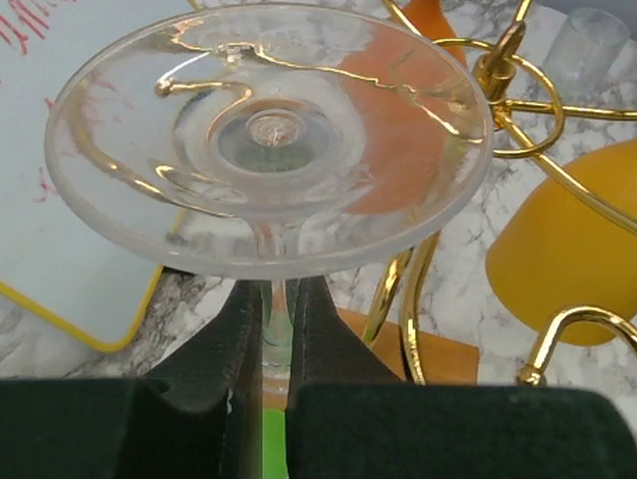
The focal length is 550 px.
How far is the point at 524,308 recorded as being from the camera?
0.30m

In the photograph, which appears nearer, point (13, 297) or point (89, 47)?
point (13, 297)

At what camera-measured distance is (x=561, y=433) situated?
0.03 meters

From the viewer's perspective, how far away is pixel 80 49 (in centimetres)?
42.4

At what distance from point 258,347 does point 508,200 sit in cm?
53.4

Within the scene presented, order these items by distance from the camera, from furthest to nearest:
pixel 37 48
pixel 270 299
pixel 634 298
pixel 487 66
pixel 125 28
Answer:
pixel 125 28 → pixel 37 48 → pixel 634 298 → pixel 487 66 → pixel 270 299

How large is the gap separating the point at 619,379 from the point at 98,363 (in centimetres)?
43.9

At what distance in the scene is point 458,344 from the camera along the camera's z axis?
18.10 inches

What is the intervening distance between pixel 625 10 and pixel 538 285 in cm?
71.4

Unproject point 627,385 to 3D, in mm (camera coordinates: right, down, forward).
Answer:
(267, 126, 481)

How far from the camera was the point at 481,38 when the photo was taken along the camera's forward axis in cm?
74.1

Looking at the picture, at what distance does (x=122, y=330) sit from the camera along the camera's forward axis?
1.389 feet

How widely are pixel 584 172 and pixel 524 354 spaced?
258 millimetres

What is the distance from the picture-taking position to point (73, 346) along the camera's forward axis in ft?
1.45

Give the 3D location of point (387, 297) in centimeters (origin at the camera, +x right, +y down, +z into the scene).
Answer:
(3.7, 3.1, 29.9)

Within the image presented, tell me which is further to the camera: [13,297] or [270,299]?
[13,297]

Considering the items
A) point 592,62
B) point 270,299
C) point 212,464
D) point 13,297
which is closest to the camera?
point 212,464

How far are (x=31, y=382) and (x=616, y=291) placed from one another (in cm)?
28.5

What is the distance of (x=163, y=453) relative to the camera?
46 mm

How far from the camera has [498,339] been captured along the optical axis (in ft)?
1.61

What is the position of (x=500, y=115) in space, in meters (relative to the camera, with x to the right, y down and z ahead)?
(0.060, -0.041, 0.179)

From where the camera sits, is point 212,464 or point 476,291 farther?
point 476,291

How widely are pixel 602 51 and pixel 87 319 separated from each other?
580mm
